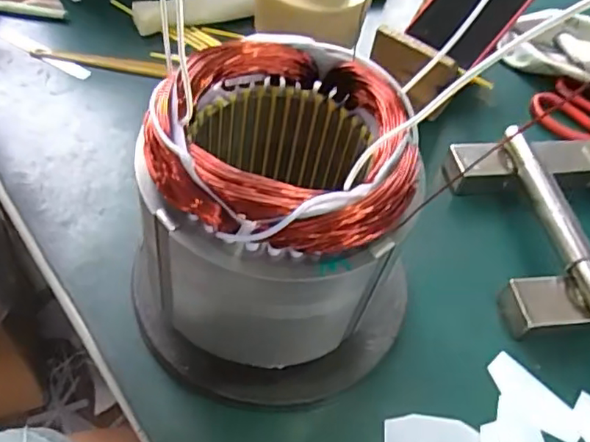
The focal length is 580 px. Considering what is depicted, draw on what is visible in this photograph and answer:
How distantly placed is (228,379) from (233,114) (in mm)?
167

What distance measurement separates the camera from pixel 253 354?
338 mm

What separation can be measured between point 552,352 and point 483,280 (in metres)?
0.07

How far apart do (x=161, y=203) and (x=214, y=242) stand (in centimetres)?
3.3

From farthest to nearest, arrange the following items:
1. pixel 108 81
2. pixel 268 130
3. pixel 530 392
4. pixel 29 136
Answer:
pixel 108 81 → pixel 29 136 → pixel 530 392 → pixel 268 130

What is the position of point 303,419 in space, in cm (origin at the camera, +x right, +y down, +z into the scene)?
(0.4, 12.8, 37.6)

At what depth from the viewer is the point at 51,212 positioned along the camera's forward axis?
0.45m

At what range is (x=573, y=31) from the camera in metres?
0.66

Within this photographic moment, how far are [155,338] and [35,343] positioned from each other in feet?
2.67

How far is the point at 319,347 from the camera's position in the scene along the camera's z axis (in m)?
0.34

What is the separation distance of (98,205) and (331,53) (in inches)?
9.01

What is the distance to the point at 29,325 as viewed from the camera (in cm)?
108.0

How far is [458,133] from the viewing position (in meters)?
0.58

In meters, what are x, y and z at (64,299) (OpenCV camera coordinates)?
(-0.167, 0.057, 0.415)

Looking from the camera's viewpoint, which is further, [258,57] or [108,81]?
[108,81]

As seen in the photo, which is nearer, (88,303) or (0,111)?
(88,303)

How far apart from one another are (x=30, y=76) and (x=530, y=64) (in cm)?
50.4

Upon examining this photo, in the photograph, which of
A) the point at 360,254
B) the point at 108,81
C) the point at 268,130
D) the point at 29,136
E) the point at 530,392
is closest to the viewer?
the point at 360,254

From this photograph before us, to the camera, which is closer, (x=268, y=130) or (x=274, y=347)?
(x=274, y=347)

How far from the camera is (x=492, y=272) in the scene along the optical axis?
18.37 inches

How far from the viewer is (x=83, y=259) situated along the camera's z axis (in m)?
0.43

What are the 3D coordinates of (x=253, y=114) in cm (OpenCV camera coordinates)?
(-2.7, -6.5, 35.7)

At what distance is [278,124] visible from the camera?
0.36 m
